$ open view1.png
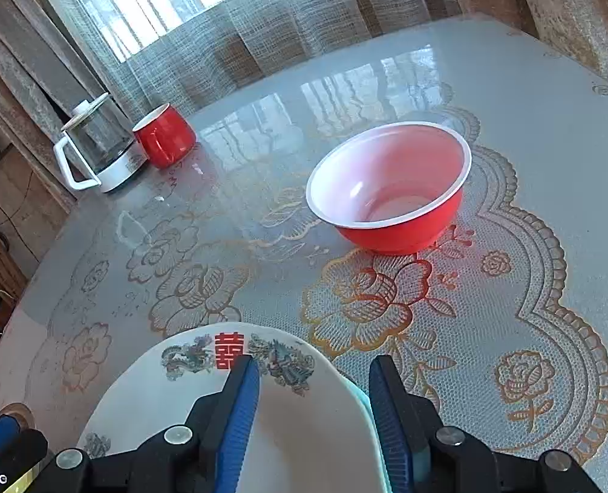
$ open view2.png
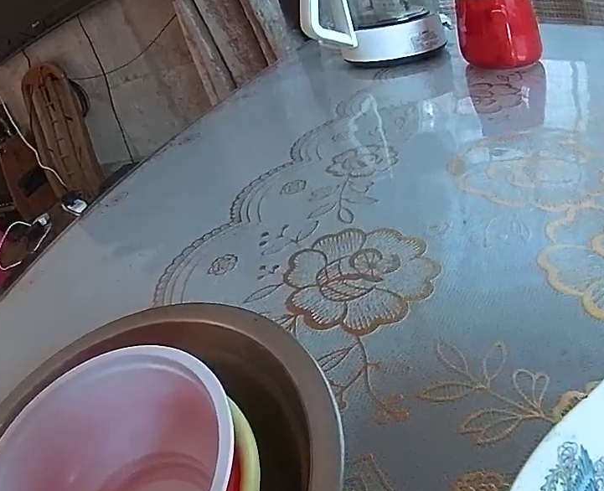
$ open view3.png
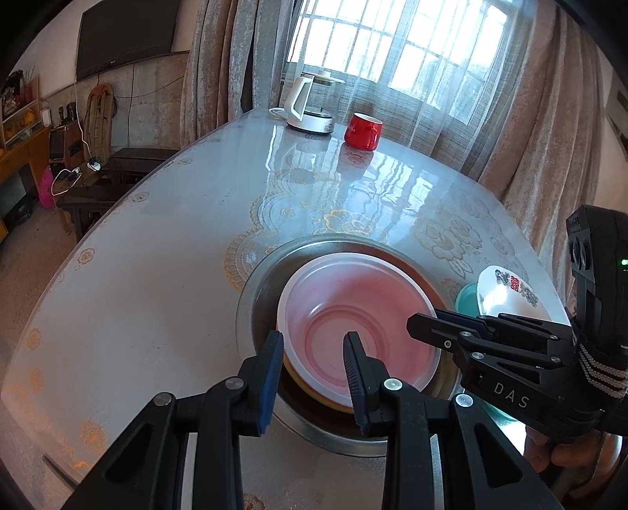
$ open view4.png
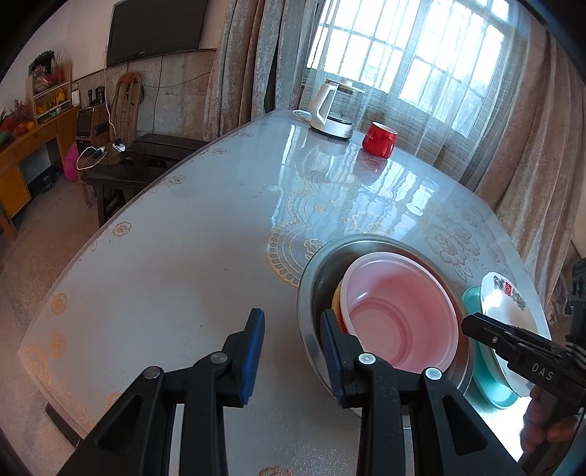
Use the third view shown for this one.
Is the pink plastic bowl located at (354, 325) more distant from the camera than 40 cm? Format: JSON {"result": false}
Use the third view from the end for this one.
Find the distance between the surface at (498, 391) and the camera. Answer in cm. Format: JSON {"result_cm": 19.6}
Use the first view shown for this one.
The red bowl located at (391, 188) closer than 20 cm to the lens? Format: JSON {"result": false}
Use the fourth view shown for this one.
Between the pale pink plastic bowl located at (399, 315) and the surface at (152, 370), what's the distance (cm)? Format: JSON {"result_cm": 21.3}
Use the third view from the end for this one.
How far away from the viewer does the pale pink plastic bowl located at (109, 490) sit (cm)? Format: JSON {"result_cm": 19.4}
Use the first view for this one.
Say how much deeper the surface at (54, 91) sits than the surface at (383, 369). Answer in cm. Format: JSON {"result_cm": 75.6}
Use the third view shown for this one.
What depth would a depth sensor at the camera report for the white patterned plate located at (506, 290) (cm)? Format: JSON {"result_cm": 25.6}
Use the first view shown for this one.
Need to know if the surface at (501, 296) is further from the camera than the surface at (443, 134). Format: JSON {"result": false}
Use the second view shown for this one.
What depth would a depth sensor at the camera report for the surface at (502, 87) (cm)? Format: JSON {"result_cm": 47.0}
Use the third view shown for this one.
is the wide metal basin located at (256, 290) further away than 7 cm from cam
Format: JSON {"result": true}
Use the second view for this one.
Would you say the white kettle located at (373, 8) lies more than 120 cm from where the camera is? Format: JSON {"result": false}
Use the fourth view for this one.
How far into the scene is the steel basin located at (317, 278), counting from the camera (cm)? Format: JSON {"result_cm": 16.5}
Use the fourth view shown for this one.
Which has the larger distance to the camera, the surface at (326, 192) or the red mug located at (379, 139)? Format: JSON {"result": "red mug located at (379, 139)"}
